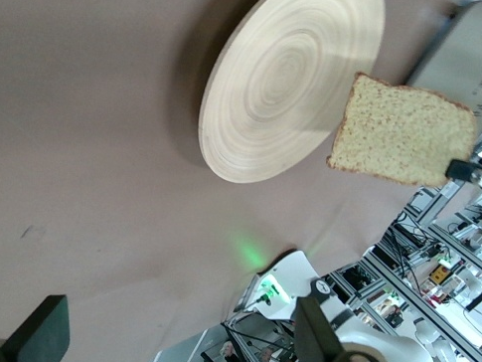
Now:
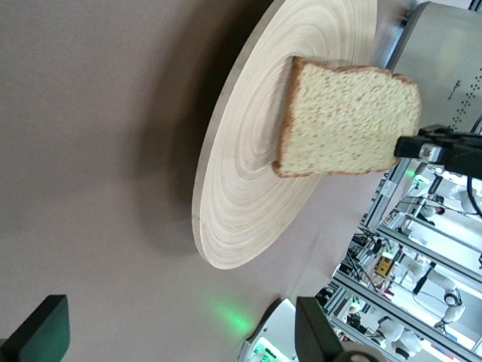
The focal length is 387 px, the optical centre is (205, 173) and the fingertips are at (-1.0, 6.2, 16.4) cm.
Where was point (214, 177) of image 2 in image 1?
[222, 105]
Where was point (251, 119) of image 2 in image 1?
[261, 73]
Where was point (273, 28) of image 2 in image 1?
[274, 9]
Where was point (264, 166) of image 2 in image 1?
[273, 114]
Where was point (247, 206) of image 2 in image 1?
[253, 141]
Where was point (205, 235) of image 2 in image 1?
[208, 145]
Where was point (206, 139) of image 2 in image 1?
[213, 72]
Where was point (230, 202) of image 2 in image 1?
[235, 130]
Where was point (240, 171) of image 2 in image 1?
[248, 110]
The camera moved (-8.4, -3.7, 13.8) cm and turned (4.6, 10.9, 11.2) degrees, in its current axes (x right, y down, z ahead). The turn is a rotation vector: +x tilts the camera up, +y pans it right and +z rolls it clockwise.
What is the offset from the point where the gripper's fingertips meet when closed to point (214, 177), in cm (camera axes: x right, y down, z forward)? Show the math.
Same point in image 1: (222, 105)
Lens distortion: small
Without the rotation = (222, 105) rotated by (-4.6, -10.9, -11.2) degrees = (138, 141)
Disparity in x = 138 - 214 = -76 px
Pixels from centre = 138 - 205 = -67 px
Depth = (focal length · move right - pixels from centre · move ahead) / disparity = (387 · (-8.4) - (-67) · 13.8) / (-76) = (-3250.8 - (-924.6)) / (-76) = -2326.2 / (-76) = 30.6 cm
Right of the camera = (x - centre x) · depth / focal length = (214 - 205) · 30.6 / 387 = 0.7 cm
Down from the camera = (y - centre y) · depth / focal length = (177 - 173) · 30.6 / 387 = 0.3 cm
Offset = (right, down, depth) - fingertips = (0.7, 0.3, 30.6) - (-1.0, 6.2, 16.4) = (1.7, -5.9, 14.2) cm
Between the fingers? no
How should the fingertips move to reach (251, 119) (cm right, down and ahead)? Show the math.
Same point in image 1: (261, 73)
Lens distortion: small
Without the rotation = (261, 73) rotated by (-4.6, -10.9, -11.2) degrees = (170, 104)
Disparity in x = 170 - 251 = -81 px
Pixels from centre = 170 - 205 = -35 px
Depth = (focal length · move right - pixels from centre · move ahead) / disparity = (387 · (-8.4) - (-35) · 13.8) / (-81) = (-3250.8 - (-483)) / (-81) = -2767.8 / (-81) = 34.2 cm
Right of the camera = (x - centre x) · depth / focal length = (251 - 205) · 34.2 / 387 = 4.1 cm
Down from the camera = (y - centre y) · depth / focal length = (119 - 173) · 34.2 / 387 = -4.8 cm
Offset = (right, down, depth) - fingertips = (4.1, -4.8, 34.2) - (-1.0, 6.2, 16.4) = (5.1, -11.0, 17.8) cm
Between the fingers? no
